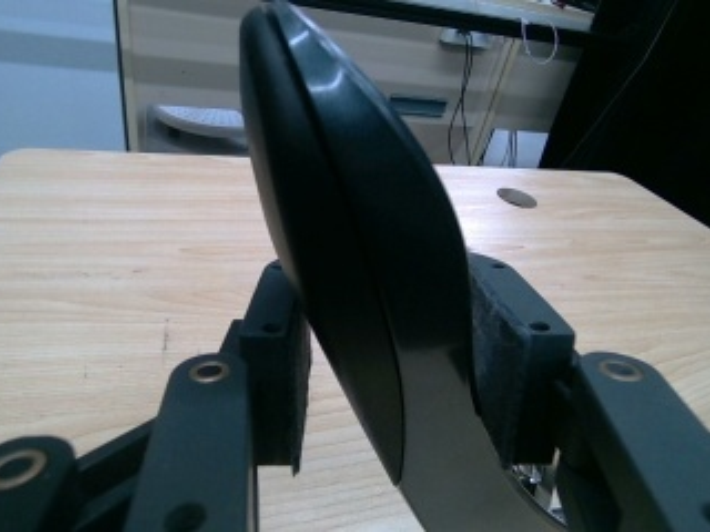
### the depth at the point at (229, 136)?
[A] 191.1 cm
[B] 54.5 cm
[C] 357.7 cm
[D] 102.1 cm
A

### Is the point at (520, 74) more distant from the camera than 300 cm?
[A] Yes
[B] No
B

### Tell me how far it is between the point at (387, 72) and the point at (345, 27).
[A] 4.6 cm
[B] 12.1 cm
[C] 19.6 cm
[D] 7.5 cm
C

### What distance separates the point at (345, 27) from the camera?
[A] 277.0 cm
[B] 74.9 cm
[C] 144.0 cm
C

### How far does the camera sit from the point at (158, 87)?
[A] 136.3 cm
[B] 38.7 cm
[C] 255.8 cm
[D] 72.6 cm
A

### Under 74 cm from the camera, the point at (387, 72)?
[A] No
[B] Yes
A

